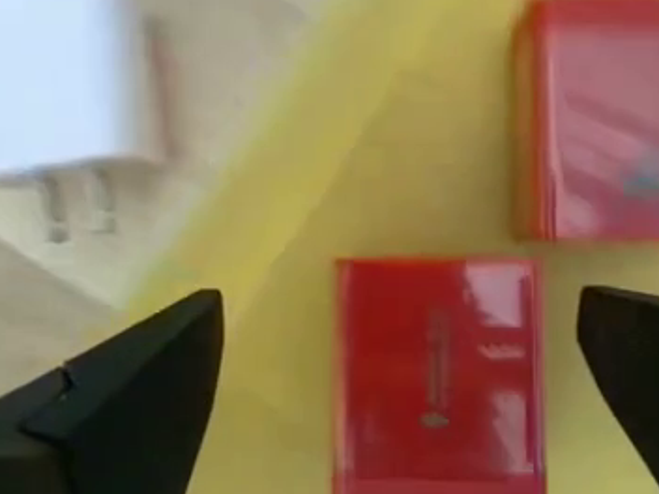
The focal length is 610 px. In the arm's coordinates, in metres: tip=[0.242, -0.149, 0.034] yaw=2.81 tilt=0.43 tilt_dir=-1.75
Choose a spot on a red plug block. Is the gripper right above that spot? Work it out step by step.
Red plug block: at (629, 57)
Going straight down, the gripper lands at: (410, 310)
Offset right in the picture ≈ 0.046 m
Offset up in the picture ≈ 0.052 m
Picture right, in the arm's axes = (cos(yaw), sin(yaw)) = (cos(2.81), sin(2.81)) = (-0.946, 0.326)
Picture up, in the arm's axes = (-sin(yaw), cos(yaw)) = (-0.326, -0.946)
Move = offset right · picture right + offset up · picture up = 0.046 · (-0.946, 0.326) + 0.052 · (-0.326, -0.946) = (-0.060, -0.034) m
Target = tip + move = (0.242, -0.149) + (-0.060, -0.034) = (0.182, -0.183) m
Length of the move = √((-0.060)² + (-0.034)²) = 0.069 m
Lined up (within 0.02 m)? 0.069 ≥ 0.02, so no
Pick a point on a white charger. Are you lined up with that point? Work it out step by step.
White charger: at (57, 105)
Going straight down, the gripper lands at: (410, 310)
Offset right in the picture ≈ -0.078 m
Offset up in the picture ≈ 0.043 m
Picture right, in the arm's axes = (cos(yaw), sin(yaw)) = (cos(2.81), sin(2.81)) = (-0.946, 0.326)
Picture up, in the arm's axes = (-sin(yaw), cos(yaw)) = (-0.326, -0.946)
Move = offset right · picture right + offset up · picture up = -0.078 · (-0.946, 0.326) + 0.043 · (-0.326, -0.946) = (0.060, -0.066) m
Target = tip + move = (0.242, -0.149) + (0.060, -0.066) = (0.302, -0.215) m
Length of the move = √(0.060² + (-0.066)²) = 0.089 m
Lined up (within 0.02 m)? 0.089 ≥ 0.02, so no
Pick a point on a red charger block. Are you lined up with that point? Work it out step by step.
Red charger block: at (439, 420)
Going straight down, the gripper lands at: (410, 310)
Offset right in the picture ≈ 0.006 m
Offset up in the picture ≈ -0.021 m
Picture right, in the arm's axes = (cos(yaw), sin(yaw)) = (cos(2.81), sin(2.81)) = (-0.946, 0.326)
Picture up, in the arm's axes = (-sin(yaw), cos(yaw)) = (-0.326, -0.946)
Move = offset right · picture right + offset up · picture up = 0.006 · (-0.946, 0.326) + (-0.021) · (-0.326, -0.946) = (0.001, 0.022) m
Target = tip + move = (0.242, -0.149) + (0.001, 0.022) = (0.243, -0.127) m
Length of the move = √(0.001² + 0.022²) = 0.022 m
Lined up (within 0.02 m)? 0.022 ≥ 0.02, so no
